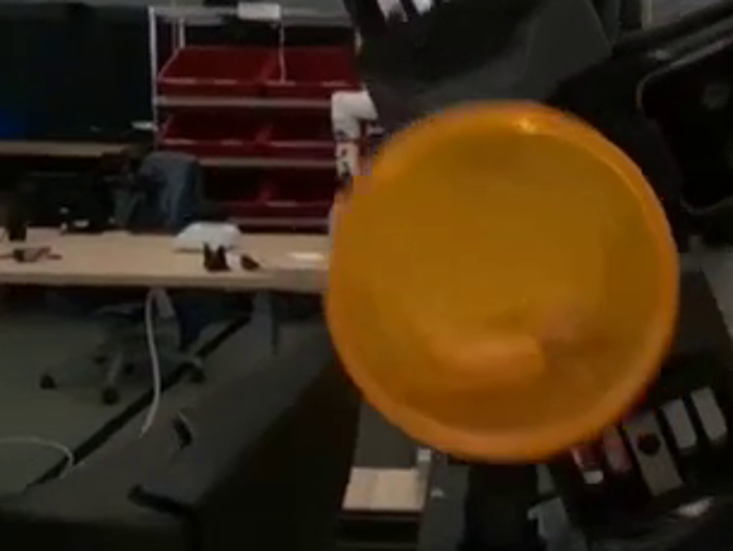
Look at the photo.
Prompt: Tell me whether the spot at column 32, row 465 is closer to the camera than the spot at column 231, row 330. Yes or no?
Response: yes

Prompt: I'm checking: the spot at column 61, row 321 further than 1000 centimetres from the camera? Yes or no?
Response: no

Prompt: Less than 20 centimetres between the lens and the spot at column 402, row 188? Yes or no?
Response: yes

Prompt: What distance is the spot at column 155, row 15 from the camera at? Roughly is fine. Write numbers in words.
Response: four hundred eighty-five centimetres

